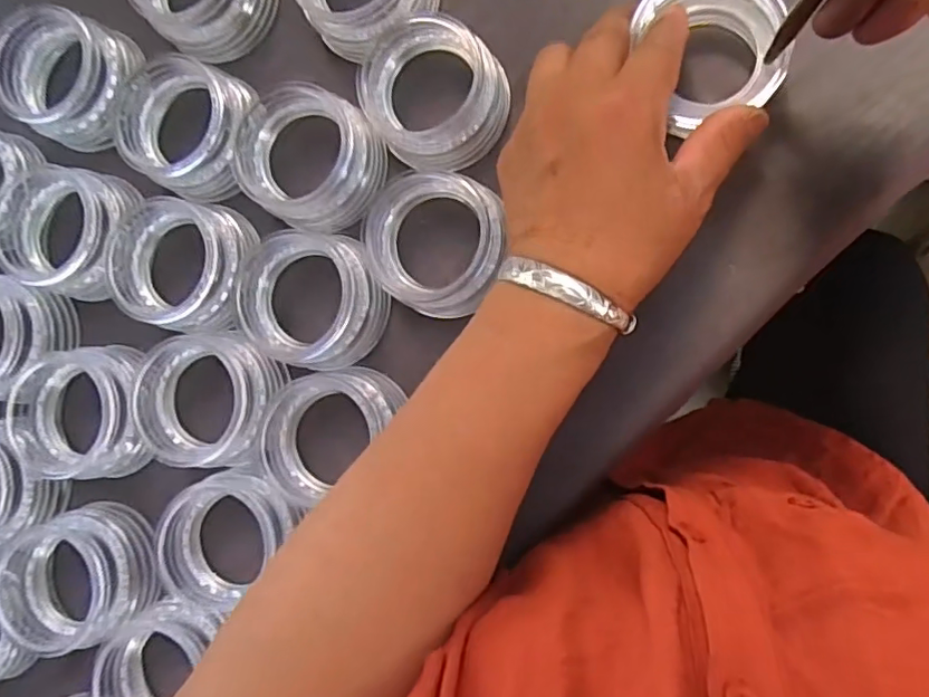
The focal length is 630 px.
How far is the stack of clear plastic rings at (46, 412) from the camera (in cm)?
31.6
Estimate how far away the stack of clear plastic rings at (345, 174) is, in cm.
30.6
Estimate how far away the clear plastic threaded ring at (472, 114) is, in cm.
29.8
